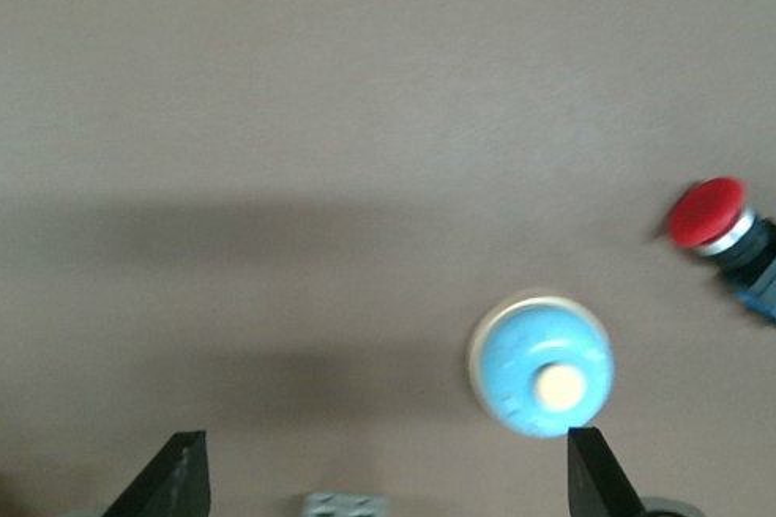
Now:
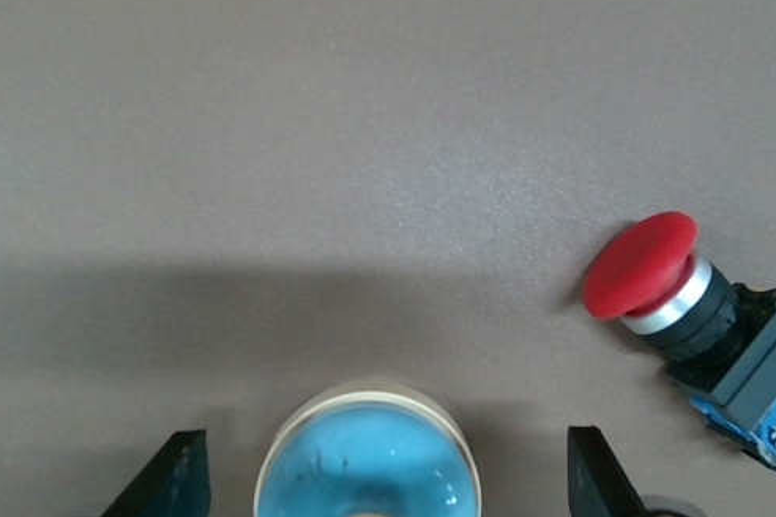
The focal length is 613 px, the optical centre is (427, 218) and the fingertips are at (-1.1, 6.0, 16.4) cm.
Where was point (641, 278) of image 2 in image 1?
[710, 221]
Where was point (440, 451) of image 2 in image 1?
[589, 328]
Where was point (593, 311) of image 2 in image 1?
[678, 242]
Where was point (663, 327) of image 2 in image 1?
[722, 250]
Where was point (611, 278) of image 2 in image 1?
[689, 221]
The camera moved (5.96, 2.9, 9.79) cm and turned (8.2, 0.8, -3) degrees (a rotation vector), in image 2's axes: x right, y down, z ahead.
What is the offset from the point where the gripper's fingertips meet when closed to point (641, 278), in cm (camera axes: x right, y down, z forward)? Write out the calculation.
Same point in image 1: (710, 221)
Lens distortion: small
With the camera's turn undone = (710, 221) rotated by (-8.2, -0.8, 3) degrees = (700, 324)
Disparity in x = 700 - 641 = 59 px
Pixels from centre = 700 - 427 = 273 px
Depth = (focal length * move right - pixels from centre * move ahead) / disparity = (613 * 5.96 - 273 * 9.79) / 59 = (3653.48 - 2672.67) / 59 = 980.81 / 59 = 16.6 cm
Right of the camera = (x - centre x) * depth / focal length = (641 - 427) * 16.6 / 613 = 5.8 cm
Down from the camera = (y - centre y) * depth / focal length = (278 - 218) * 16.6 / 613 = 1.6 cm
From the fingertips = (right, down, depth) - fingertips = (5.8, 1.6, 16.6) - (-1.1, 6.0, 16.4) = (6.9, -4.4, 0.2) cm
Between the fingers? no
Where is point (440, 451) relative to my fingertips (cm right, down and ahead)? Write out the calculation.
Same point in image 1: (589, 328)
Lens distortion: small
With the camera's turn undone = (589, 328) rotated by (-8.2, -0.8, 3) degrees = (577, 430)
Disparity in x = 577 - 440 = 137 px
Pixels from centre = 577 - 427 = 150 px
Depth = (focal length * move right - pixels from centre * move ahead) / disparity = (613 * 5.96 - 150 * 9.79) / 137 = (3653.48 - 1468.5) / 137 = 2184.98 / 137 = 15.9 cm
Right of the camera = (x - centre x) * depth / focal length = (440 - 427) * 15.9 / 613 = 0.3 cm
Down from the camera = (y - centre y) * depth / focal length = (451 - 218) * 15.9 / 613 = 6.0 cm
From the fingertips = (right, down, depth) - fingertips = (0.3, 6.0, 15.9) - (-1.1, 6.0, 16.4) = (1.4, 0.0, -0.5) cm
Between the fingers? yes
